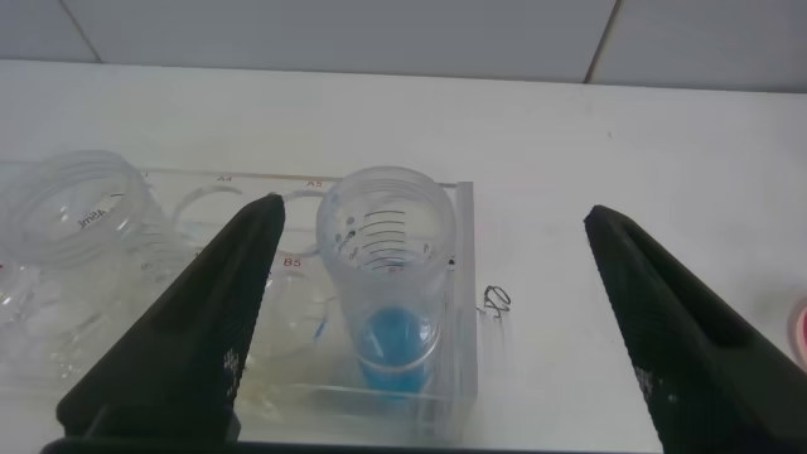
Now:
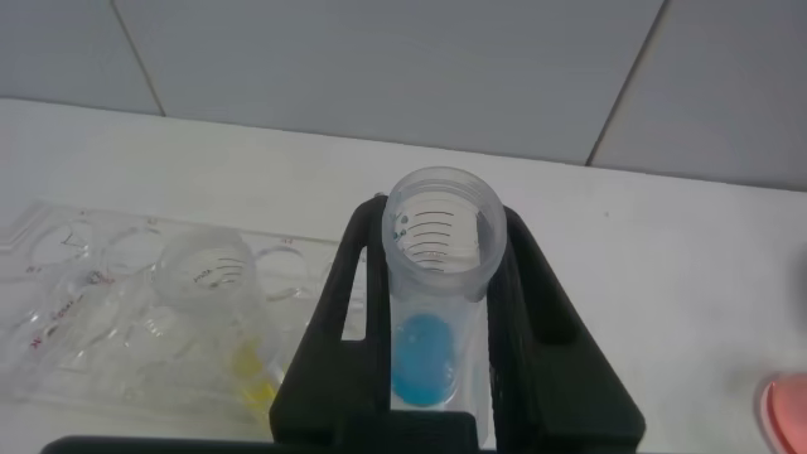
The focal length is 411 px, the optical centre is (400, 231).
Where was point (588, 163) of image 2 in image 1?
[586, 80]
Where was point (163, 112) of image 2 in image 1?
[99, 59]
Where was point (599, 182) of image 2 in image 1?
[600, 101]
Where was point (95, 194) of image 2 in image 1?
[26, 157]
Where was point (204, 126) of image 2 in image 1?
[149, 73]
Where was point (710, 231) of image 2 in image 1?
[727, 145]
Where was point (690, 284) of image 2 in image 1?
[708, 204]
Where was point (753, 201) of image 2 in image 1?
[773, 109]
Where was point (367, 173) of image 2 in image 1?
[338, 110]
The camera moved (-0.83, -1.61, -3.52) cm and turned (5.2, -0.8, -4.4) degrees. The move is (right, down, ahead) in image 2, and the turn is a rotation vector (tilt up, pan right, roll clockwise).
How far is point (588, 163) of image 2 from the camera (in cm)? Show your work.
In image 1: (586, 80)
Lens distortion: small
Corrected for the turn = (586, 80) rotated by (-5.2, 0.8, 4.4) degrees = (597, 135)
Disparity in y = 135 − 163 = -28 px
Pixels from centre = 135 − 231 = -96 px
Depth = (focal length × move down − pixels from centre × move ahead) ÷ disparity = (411 × (-1.61) − (-96) × (-3.52)) ÷ (-28) = (-661.71 − 337.92) ÷ (-28) = -999.63 ÷ (-28) = 35.7 cm
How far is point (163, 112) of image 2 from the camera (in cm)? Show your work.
In image 1: (99, 59)
Lens distortion: small
Corrected for the turn = (99, 59) rotated by (-5.2, 0.8, 4.4) degrees = (130, 82)
Disparity in x = 130 − 163 = -33 px
Pixels from centre = 130 − 400 = -270 px
Depth = (focal length × move right − pixels from centre × move ahead) ÷ disparity = (411 × (-0.83) − (-270) × (-3.52)) ÷ (-33) = (-341.13 − 950.4) ÷ (-33) = -1291.53 ÷ (-33) = 39.1 cm
